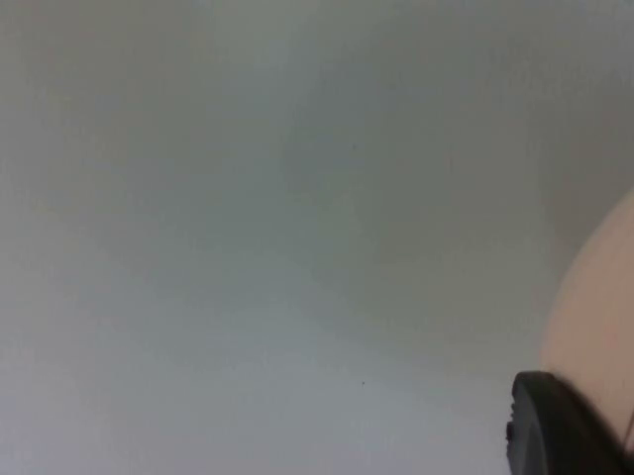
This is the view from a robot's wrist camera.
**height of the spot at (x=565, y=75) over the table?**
0.000 metres

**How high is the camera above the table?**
0.220 metres

